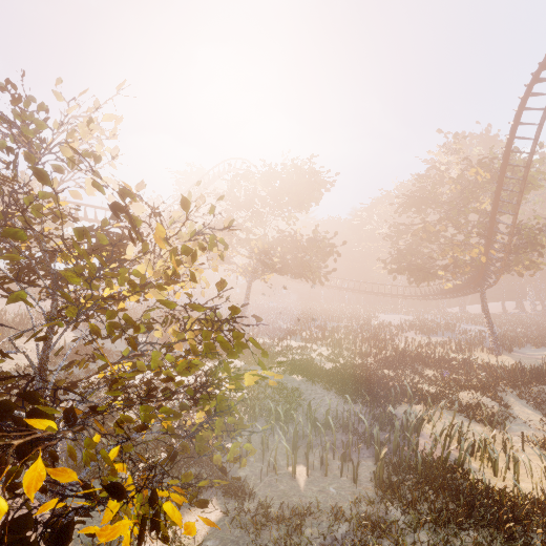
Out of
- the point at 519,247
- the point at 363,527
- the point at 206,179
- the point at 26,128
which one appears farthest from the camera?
the point at 206,179

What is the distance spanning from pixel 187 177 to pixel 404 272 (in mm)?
50635

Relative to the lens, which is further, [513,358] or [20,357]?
[513,358]

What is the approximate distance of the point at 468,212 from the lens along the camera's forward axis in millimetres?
29064

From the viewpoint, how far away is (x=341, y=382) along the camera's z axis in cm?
1843

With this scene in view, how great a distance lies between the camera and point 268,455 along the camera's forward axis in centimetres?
1043

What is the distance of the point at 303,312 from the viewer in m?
47.4

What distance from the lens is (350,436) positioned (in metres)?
10.6

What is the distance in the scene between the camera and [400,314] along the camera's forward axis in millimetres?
63035

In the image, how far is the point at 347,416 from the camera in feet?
43.4

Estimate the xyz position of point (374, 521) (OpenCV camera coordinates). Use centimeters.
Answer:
(223, 549, 760)

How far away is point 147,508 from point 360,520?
22.3 feet

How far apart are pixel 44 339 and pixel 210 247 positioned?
2.14 metres

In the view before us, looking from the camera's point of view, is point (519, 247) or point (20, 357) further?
point (519, 247)

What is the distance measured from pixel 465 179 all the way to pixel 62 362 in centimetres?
4224

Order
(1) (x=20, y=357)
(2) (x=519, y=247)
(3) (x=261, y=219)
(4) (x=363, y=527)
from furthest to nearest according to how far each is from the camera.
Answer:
(2) (x=519, y=247) → (3) (x=261, y=219) → (1) (x=20, y=357) → (4) (x=363, y=527)

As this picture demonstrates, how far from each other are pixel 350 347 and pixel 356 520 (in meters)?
22.1

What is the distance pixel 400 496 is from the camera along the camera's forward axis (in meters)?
8.47

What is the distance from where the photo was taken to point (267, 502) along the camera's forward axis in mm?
7619

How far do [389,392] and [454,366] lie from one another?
12.1 metres

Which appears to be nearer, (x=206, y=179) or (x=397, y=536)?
(x=397, y=536)

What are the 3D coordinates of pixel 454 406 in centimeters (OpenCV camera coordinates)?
(886, 654, 1688)

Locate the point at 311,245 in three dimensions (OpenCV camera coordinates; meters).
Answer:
(2.80, -2.09, 24.89)
